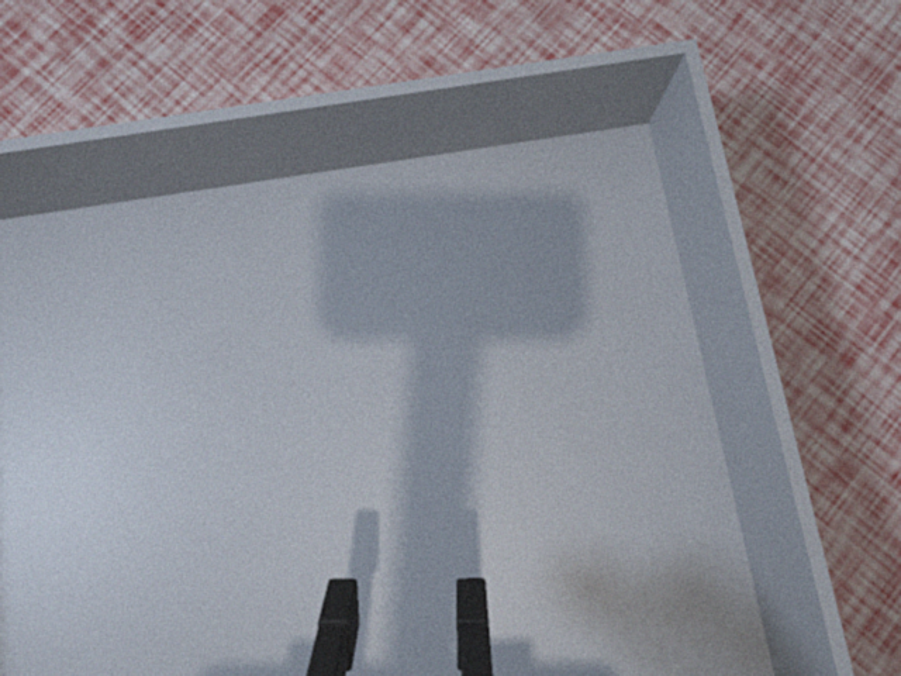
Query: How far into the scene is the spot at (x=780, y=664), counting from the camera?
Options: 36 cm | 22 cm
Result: 22 cm
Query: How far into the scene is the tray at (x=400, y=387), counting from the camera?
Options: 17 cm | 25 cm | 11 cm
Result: 25 cm
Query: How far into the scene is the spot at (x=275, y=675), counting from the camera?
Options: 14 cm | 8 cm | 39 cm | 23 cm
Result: 23 cm
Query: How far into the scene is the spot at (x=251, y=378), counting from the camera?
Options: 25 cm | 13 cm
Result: 25 cm
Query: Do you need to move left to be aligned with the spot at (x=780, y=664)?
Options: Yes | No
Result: No
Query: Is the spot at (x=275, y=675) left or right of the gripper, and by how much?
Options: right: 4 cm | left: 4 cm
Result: left: 4 cm
